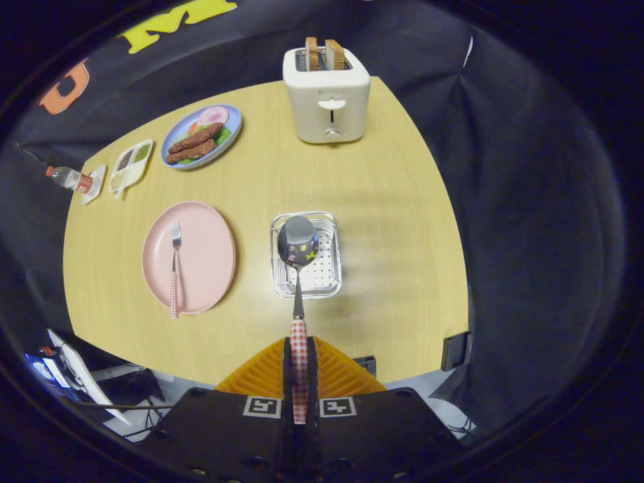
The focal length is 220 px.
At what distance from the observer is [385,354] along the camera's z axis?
280 millimetres

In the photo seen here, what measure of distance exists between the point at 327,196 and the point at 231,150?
0.237 meters

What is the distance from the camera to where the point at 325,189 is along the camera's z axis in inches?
14.06

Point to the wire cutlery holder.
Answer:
(329, 228)

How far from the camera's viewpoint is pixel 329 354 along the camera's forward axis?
0.356ft

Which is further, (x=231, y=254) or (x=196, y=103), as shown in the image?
(x=196, y=103)

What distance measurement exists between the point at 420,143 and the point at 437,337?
43.0 centimetres

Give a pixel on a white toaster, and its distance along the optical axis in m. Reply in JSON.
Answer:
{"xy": [327, 94], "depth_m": 0.236}

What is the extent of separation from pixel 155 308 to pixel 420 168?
608mm

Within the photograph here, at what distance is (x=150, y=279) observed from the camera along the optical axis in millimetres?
295

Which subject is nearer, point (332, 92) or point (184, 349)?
point (332, 92)

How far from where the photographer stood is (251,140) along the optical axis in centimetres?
38.7

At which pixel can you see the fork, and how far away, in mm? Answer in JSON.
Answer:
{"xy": [174, 268], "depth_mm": 306}

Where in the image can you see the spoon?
(298, 249)

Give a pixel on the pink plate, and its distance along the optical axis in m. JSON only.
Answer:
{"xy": [208, 258], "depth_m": 0.323}

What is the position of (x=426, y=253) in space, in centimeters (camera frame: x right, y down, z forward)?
(17.2, 2.2, 32.4)

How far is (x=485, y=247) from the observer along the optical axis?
49.4 cm

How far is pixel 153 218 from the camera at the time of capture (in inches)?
13.62

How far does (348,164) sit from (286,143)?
5.27 inches

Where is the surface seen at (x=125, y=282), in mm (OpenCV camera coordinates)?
(-423, 100, 312)

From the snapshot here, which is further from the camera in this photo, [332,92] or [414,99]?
[414,99]

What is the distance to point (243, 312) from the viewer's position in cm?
30.6

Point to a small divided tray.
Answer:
(131, 165)
